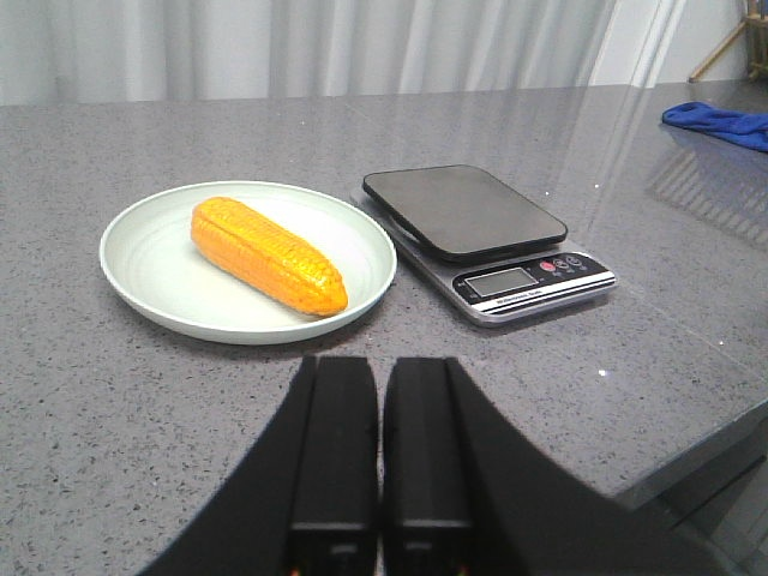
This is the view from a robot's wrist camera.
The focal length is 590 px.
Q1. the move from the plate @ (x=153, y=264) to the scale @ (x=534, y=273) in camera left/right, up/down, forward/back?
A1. 10.7 inches right, 0.3 inches down and 1.5 inches forward

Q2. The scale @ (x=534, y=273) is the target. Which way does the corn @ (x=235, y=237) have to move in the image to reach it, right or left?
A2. right

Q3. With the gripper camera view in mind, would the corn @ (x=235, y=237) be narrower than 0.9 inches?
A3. no

